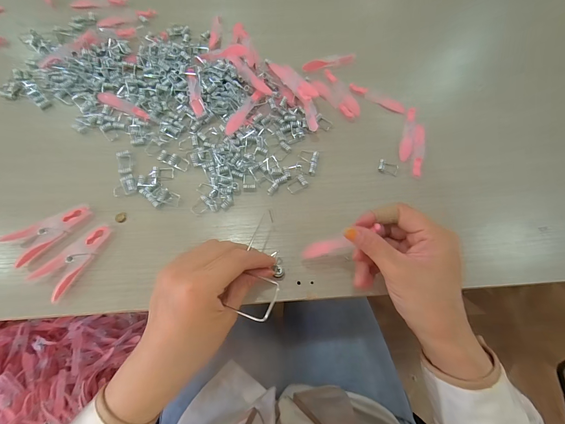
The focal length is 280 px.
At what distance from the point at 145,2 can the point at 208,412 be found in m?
1.292

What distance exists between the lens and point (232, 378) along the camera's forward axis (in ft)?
1.304

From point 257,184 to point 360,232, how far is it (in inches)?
5.30

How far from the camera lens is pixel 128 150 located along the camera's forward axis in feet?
1.068

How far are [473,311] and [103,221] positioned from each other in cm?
120.8

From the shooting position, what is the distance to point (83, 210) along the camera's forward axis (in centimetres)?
29.5

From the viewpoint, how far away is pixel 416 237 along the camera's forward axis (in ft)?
0.755

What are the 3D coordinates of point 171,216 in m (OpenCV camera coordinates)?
(-0.118, 0.005, 0.302)

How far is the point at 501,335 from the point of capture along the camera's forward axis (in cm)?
100.5

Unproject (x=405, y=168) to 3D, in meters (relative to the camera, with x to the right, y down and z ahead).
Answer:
(0.146, -0.051, 0.335)

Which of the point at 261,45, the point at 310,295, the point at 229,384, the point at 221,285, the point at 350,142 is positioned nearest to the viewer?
the point at 221,285

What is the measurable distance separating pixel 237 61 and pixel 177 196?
189 millimetres

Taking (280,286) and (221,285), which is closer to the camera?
(221,285)

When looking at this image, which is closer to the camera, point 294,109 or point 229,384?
point 294,109

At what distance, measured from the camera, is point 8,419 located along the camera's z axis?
19.22 inches

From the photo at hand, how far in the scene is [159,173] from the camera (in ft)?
1.035

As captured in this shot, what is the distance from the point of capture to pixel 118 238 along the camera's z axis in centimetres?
29.1

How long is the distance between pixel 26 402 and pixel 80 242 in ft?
1.501

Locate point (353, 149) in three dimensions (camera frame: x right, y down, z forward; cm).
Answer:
(8.7, -7.7, 35.0)

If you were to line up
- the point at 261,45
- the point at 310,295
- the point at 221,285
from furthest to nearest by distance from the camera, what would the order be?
the point at 261,45 > the point at 310,295 > the point at 221,285

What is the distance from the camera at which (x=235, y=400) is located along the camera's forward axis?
37.9cm

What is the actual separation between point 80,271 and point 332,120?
0.322m

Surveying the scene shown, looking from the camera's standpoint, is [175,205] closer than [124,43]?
Yes
